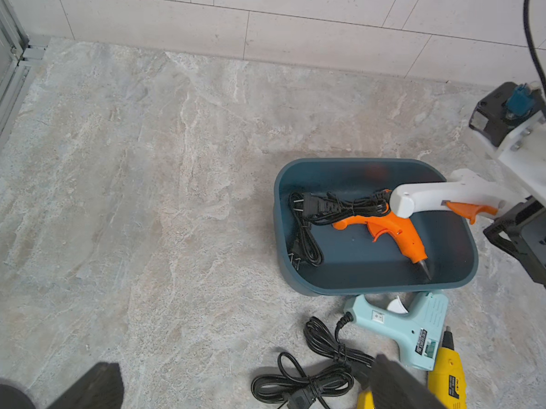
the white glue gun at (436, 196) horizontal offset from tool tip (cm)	right: 19.0
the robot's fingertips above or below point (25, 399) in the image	above
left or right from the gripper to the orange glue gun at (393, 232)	right
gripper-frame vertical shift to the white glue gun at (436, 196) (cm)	down: 5.2
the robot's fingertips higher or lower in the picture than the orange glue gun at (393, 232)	lower
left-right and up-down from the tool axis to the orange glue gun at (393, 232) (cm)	right: 19.8, down: 14.3
